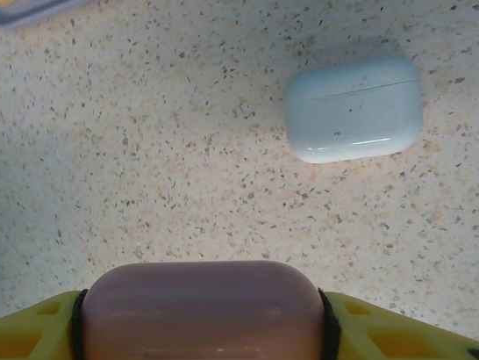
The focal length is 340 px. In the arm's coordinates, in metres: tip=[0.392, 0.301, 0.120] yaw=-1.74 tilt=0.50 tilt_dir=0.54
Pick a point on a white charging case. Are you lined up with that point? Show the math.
White charging case: pixel (354, 110)
Where the gripper would land: (204, 313)
Offset right in the image ≈ 0.042 m
Offset up in the image ≈ 0.063 m
Image right, in the arm's axes = (cos(yaw), sin(yaw)) = (cos(-1.74), sin(-1.74)) = (-0.168, -0.986)
Image up, in the arm's axes = (-sin(yaw), cos(yaw)) = (0.986, -0.168)
Move = offset right × image right + offset up × image up = 0.042 × (-0.168, -0.986) + 0.063 × (0.986, -0.168) = (0.055, -0.052) m
Target = tip + move = (0.392, 0.301) + (0.055, -0.052) = (0.447, 0.249) m
Distance to move = √(0.055² + (-0.052)²) = 0.076 m
Lined up (within 0.02 m)? 0.076 ≥ 0.02, so no
